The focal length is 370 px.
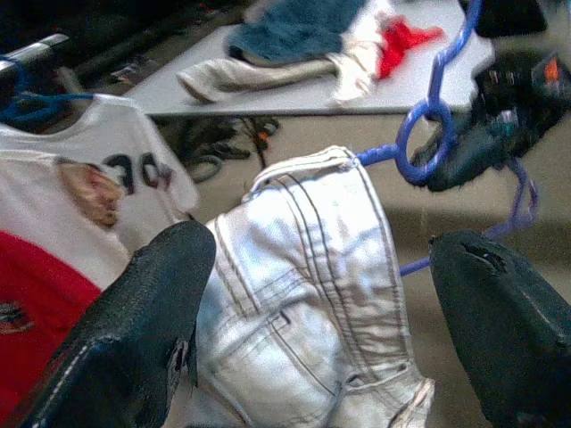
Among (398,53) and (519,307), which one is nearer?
(519,307)

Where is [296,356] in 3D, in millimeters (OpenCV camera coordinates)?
(3, 51, 131)

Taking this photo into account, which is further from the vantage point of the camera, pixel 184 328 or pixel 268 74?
pixel 268 74

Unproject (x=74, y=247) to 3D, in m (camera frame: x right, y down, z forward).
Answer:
(-0.390, 0.056, 0.659)

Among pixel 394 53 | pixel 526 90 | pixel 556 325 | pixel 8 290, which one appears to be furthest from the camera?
pixel 394 53

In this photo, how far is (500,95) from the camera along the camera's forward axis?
22.4cm

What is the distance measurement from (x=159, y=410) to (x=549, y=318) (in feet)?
0.239

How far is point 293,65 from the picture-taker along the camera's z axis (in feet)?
2.492

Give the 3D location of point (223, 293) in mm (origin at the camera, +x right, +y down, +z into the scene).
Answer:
(-21, 26, 120)

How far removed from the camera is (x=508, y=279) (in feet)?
0.234

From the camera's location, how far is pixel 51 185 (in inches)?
23.38

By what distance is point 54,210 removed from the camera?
616 millimetres

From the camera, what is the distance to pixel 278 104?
703mm

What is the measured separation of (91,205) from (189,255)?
629 mm

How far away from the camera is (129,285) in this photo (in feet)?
0.221

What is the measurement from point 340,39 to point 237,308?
74.3cm

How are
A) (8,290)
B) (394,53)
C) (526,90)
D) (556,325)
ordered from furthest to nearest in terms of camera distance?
(394,53) → (8,290) → (526,90) → (556,325)

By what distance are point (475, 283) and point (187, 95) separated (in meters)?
0.835

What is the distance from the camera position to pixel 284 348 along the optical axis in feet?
0.424

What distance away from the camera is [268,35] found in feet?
2.599

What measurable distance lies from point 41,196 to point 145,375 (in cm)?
65.9

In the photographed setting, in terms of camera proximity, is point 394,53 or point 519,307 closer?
point 519,307

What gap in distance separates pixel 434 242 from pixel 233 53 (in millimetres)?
811
